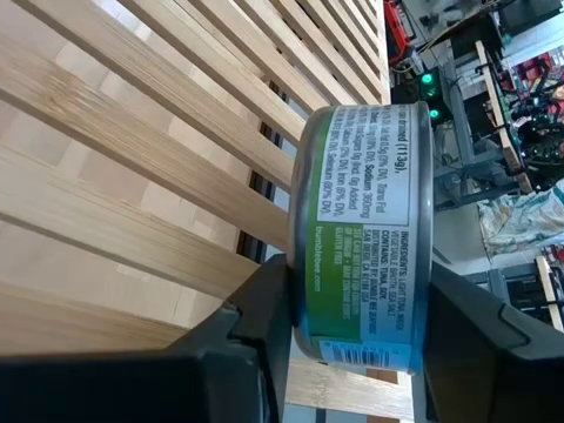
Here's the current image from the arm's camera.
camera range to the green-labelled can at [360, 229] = 0.1 m.
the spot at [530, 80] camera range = 3.4 m.
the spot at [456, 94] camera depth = 3.1 m.
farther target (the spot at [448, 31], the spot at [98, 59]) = The spot at [448, 31].
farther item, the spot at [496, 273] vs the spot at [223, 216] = The spot at [496, 273].
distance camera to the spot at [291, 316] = 0.1 m.
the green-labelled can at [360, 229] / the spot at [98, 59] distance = 0.1 m.
